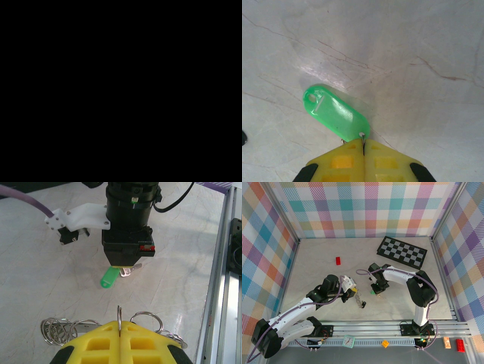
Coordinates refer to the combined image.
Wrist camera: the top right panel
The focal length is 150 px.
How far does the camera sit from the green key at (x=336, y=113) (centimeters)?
Around 9.6 centimeters.
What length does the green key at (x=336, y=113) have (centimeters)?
It's about 4.5 centimeters long.
